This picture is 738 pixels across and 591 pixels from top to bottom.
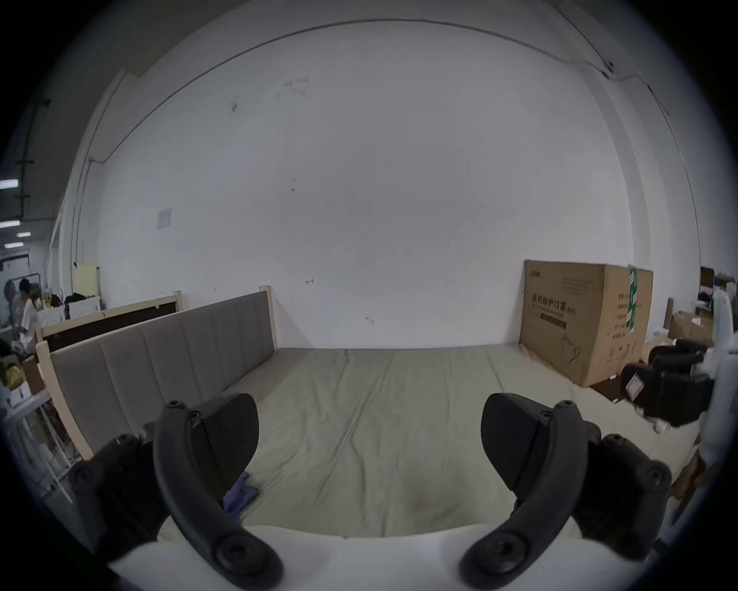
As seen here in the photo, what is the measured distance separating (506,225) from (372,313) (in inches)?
36.20

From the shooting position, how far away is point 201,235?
1.217 m

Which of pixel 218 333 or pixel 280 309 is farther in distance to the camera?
pixel 280 309

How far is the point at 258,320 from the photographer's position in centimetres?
105.9

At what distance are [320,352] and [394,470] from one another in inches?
32.93

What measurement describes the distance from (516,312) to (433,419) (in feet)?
2.975

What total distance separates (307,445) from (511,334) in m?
1.235

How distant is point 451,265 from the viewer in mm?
1120

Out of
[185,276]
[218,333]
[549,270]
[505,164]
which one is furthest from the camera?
[185,276]

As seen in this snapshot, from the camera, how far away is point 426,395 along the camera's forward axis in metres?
0.721

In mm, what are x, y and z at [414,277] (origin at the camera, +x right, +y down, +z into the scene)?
(241, -99, 1146)

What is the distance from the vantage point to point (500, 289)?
1.111 metres

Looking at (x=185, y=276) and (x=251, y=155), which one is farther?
(x=185, y=276)

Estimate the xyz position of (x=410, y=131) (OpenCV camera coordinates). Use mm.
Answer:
(237, -944, 1008)

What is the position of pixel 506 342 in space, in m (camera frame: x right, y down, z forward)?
(0.834, 0.277, 1.142)

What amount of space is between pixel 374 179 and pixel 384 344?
0.917 m

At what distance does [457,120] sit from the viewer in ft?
3.160

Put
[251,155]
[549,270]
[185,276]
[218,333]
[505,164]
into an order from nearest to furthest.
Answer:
[218,333], [549,270], [505,164], [251,155], [185,276]

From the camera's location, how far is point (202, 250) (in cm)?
123.2

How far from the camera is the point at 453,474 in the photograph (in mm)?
370

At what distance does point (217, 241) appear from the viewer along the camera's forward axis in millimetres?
1212

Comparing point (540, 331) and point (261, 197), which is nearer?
point (540, 331)

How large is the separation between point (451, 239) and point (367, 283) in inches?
20.23
